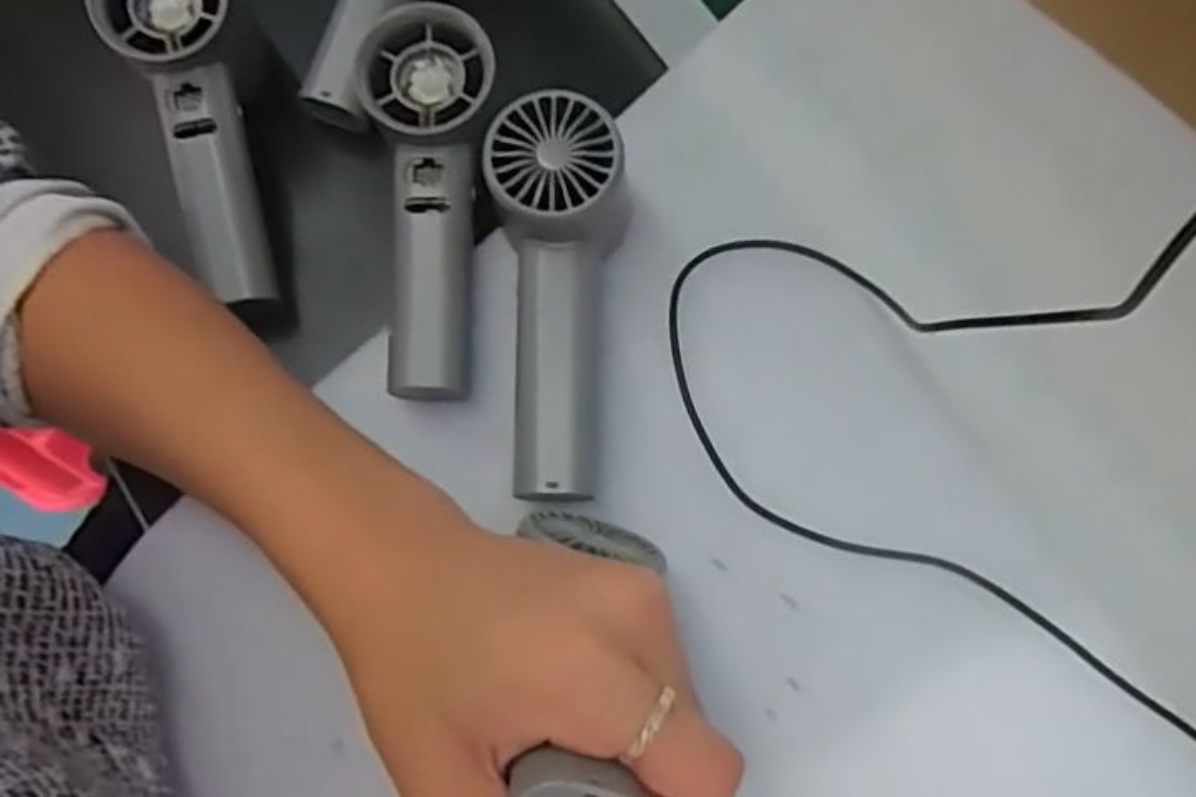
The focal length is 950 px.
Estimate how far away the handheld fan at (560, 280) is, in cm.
38.5
